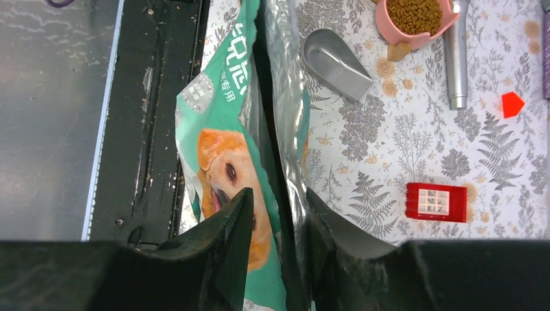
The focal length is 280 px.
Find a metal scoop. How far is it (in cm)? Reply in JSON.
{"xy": [334, 61], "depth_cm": 51.3}
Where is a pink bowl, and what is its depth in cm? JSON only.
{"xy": [389, 27], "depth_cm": 49.0}
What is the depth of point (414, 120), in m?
0.531
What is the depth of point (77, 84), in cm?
44.6
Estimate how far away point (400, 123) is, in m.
0.526
